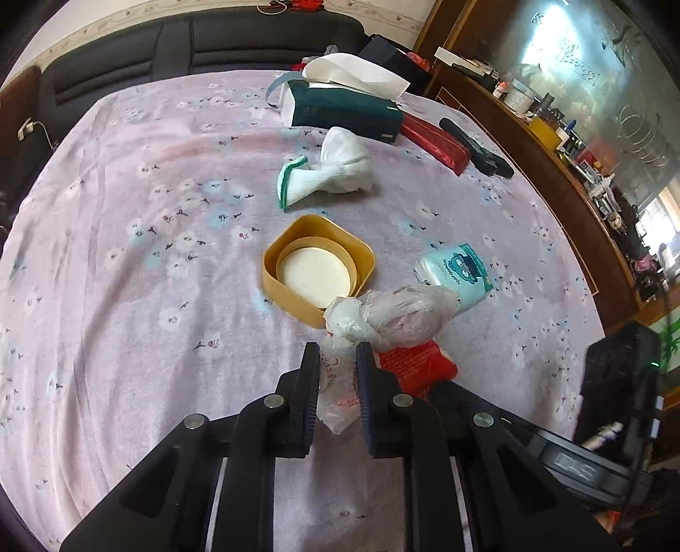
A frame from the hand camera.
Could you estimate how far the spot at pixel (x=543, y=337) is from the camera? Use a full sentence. The spot at pixel (x=543, y=337) appears at a camera distance of 23.6 centimeters.
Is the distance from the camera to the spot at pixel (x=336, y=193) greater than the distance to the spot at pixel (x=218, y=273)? Yes.
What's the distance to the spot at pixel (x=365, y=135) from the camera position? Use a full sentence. The photo places the spot at pixel (x=365, y=135) at a depth of 29.1 centimeters.
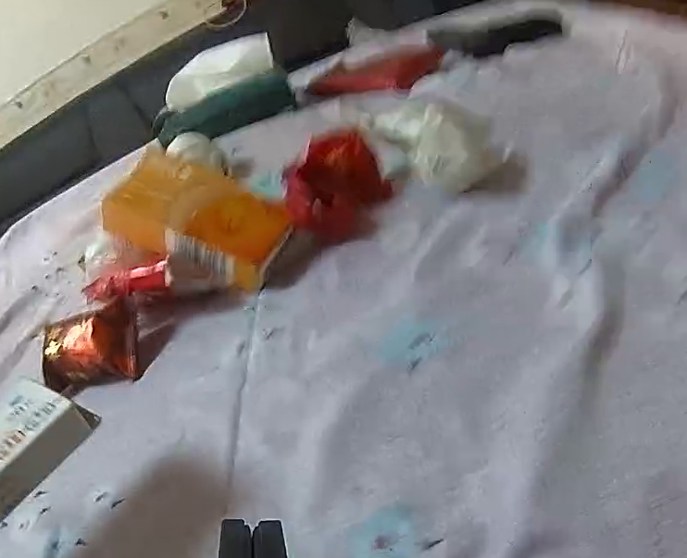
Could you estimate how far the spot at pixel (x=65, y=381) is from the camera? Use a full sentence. The spot at pixel (x=65, y=381) appears at a camera distance of 28.4 centimeters.
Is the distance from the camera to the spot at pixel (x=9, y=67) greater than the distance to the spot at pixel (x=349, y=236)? Yes.
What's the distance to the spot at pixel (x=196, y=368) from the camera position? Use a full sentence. The photo places the spot at pixel (x=196, y=368) at a depth of 25.7 centimeters.
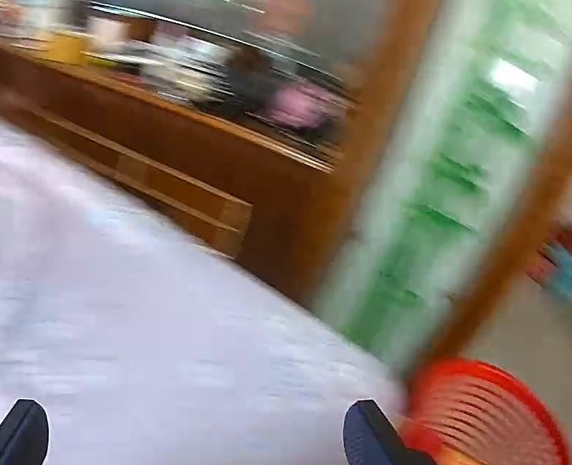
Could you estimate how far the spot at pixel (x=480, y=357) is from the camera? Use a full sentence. The spot at pixel (x=480, y=357) appears at a camera distance of 199.6 centimeters.
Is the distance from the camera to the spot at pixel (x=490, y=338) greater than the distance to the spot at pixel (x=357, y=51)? Yes.
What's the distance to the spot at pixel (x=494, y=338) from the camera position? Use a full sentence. The photo places the spot at pixel (x=494, y=338) at a depth of 219.0 centimeters.
